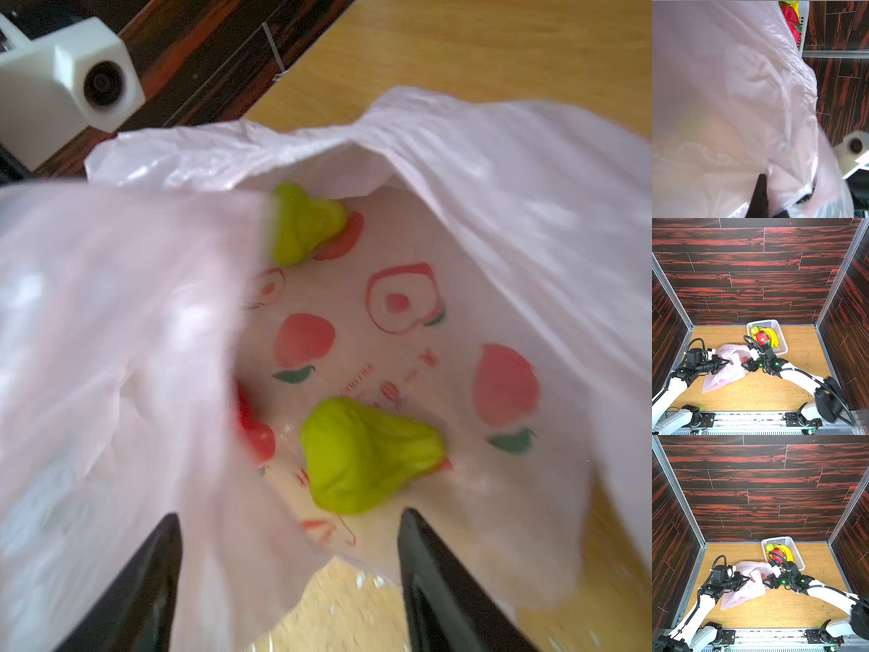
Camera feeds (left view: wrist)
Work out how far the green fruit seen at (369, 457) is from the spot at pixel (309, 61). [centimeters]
Approximately 53.3 centimeters.
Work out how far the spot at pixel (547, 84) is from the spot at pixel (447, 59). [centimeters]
Approximately 11.9 centimeters.
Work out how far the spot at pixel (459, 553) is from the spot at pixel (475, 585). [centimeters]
Approximately 18.7 centimeters.
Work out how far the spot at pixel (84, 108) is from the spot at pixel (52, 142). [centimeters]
Approximately 2.2 centimeters.
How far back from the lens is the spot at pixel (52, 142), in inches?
Approximately 6.1 inches.
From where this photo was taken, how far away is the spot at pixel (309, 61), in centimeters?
Approximately 52.9 centimeters.
